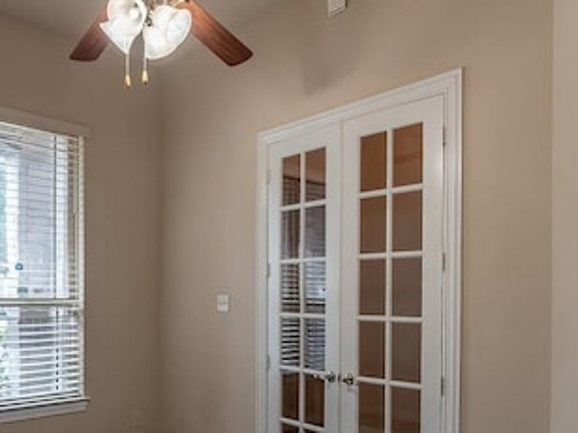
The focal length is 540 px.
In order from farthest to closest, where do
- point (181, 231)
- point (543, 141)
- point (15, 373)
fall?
point (181, 231) → point (15, 373) → point (543, 141)

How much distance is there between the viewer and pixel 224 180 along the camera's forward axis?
3906 mm

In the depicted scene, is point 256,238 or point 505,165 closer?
point 505,165

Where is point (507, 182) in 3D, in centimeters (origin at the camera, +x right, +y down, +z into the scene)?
(96, -14, 254)

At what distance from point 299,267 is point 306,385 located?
0.73m

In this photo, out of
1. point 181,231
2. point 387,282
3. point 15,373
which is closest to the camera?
point 387,282

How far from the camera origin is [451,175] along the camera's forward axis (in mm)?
2700

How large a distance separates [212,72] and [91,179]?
1.20 meters

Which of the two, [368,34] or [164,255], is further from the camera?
[164,255]

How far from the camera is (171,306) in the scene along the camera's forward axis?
165 inches

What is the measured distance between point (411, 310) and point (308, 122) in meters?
1.31

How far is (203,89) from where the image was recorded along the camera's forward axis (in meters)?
4.13

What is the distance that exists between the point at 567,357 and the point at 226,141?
257 centimetres

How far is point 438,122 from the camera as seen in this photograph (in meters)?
2.79

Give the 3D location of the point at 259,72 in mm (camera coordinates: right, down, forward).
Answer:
(-213, -954, 3754)

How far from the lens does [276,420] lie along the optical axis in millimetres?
3351

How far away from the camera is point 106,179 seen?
406 cm

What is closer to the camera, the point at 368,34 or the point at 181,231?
the point at 368,34

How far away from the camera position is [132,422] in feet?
13.1

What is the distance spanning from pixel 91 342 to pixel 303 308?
5.57 feet

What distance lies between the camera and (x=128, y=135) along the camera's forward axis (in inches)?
168

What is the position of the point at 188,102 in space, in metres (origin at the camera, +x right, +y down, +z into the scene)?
(-0.80, -0.87, 4.25)

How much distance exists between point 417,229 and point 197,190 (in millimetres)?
1875
